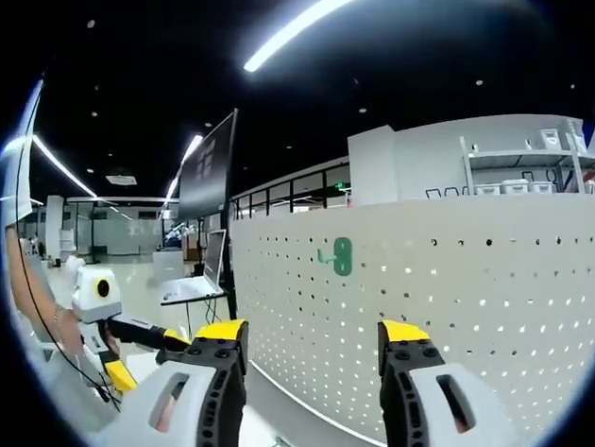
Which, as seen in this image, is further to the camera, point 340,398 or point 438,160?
point 438,160

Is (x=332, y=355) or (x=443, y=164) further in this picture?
(x=443, y=164)

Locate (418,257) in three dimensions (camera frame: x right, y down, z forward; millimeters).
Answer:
(110, 31, 157)

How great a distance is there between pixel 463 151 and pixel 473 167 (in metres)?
0.355

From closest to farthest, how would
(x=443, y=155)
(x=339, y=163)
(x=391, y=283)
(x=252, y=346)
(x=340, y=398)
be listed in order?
1. (x=391, y=283)
2. (x=340, y=398)
3. (x=252, y=346)
4. (x=443, y=155)
5. (x=339, y=163)

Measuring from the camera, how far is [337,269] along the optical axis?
0.229 metres

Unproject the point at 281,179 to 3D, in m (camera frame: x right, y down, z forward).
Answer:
(-0.375, -1.057, 4.675)

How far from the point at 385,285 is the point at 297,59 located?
2259 millimetres

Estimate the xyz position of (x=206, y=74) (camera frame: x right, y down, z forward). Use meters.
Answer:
(-1.064, -1.702, 1.626)

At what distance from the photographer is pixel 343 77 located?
5.822 ft

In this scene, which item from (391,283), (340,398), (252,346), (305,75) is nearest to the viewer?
(391,283)

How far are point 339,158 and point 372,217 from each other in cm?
375.5

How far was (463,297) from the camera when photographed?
0.120 meters

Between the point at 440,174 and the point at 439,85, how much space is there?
1.156 metres

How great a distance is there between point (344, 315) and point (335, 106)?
273.3 centimetres

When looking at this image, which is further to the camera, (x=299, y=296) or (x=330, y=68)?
(x=330, y=68)

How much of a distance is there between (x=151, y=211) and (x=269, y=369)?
19.772 feet

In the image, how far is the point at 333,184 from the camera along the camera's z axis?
3.838m

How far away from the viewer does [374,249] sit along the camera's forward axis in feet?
0.633

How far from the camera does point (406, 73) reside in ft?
4.797

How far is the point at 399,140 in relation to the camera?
2463 millimetres

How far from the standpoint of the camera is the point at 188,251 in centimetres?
431.8

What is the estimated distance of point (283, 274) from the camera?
0.306m
